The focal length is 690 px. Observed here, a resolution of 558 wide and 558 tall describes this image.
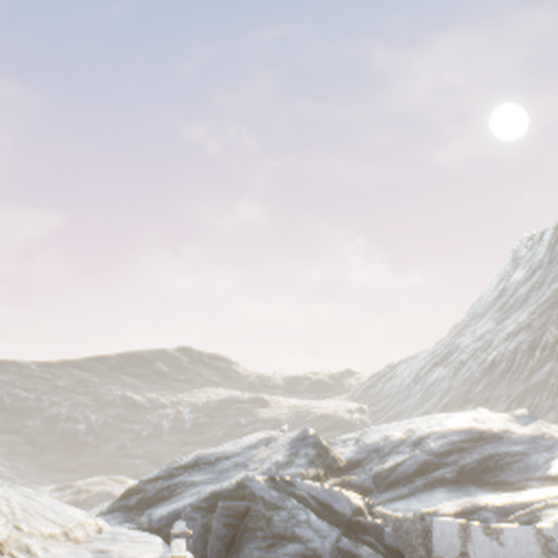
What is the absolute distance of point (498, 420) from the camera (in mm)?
40122

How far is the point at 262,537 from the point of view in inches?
1047

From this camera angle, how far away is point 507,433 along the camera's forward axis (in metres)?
38.1

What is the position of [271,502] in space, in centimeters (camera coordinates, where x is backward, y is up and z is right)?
(-2743, -874, -26)

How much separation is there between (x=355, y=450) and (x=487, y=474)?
7423 millimetres

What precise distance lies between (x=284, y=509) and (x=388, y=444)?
1312cm

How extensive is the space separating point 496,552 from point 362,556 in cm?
541

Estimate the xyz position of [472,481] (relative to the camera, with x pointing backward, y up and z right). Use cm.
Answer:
(-3485, -1009, 966)

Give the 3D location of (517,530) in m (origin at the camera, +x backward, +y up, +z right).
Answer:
(-21.99, -7.91, 7.50)

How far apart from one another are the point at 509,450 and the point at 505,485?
9.44ft

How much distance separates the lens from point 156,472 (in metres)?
38.0

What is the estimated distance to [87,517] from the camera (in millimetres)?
30755

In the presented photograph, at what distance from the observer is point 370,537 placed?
2724 cm

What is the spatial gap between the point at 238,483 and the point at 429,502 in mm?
9211

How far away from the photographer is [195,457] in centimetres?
3716

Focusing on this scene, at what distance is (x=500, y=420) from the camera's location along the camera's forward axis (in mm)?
40246

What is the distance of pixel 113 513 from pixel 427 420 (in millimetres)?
18739

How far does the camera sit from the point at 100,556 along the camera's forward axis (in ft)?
78.8
